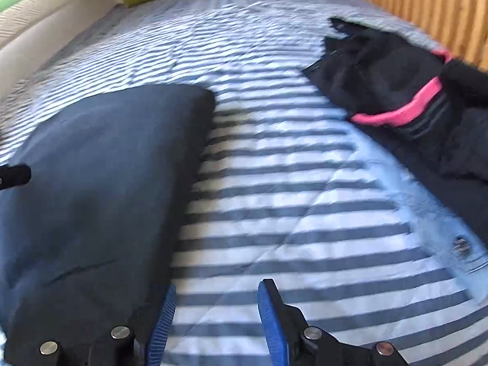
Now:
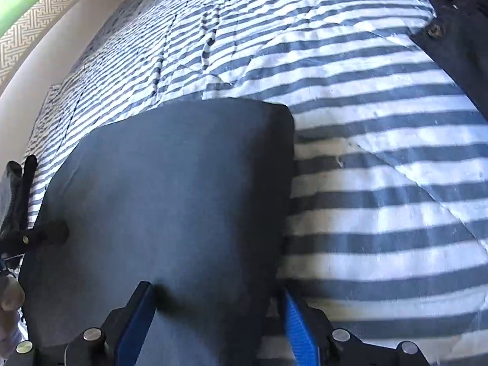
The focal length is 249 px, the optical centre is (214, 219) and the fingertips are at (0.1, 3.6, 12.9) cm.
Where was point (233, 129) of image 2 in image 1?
[176, 102]
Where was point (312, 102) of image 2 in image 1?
[228, 99]
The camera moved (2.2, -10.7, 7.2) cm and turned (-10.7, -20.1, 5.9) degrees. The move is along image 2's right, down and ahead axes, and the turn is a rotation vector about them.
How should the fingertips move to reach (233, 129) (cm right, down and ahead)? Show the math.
Match in image 1: (176, 102)
Lens distortion: too large to triangulate
Depth by eye ≈ 10.9 cm
Right of the camera ≈ 0.9 cm
Down from the camera ≈ -4.1 cm
From the fingertips = (right, down, depth) − fingertips = (0.9, -4.1, 10.9) − (0.1, 3.6, 12.9) = (0.8, -7.7, -2.0) cm
Is that point where the fingertips would close? no
